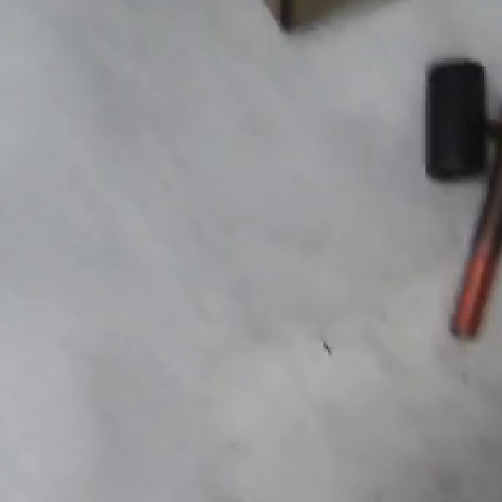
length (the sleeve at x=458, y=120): 1.5 inches
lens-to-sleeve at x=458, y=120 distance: 10.6 inches
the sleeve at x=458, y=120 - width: 0.8 inches
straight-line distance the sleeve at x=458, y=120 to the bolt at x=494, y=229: 1.5 inches
